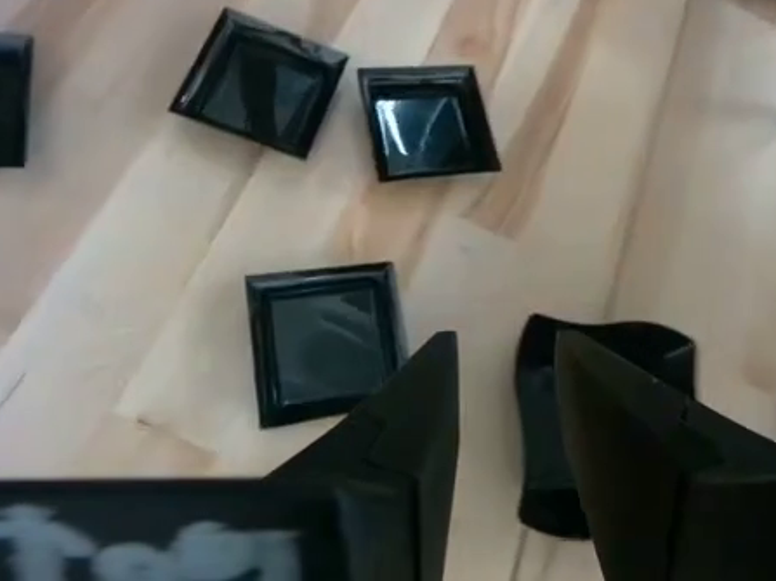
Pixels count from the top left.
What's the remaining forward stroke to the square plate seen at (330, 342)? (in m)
roughly 0.118 m
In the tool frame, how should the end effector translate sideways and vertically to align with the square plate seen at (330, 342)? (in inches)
2.7 in left and 2.3 in down
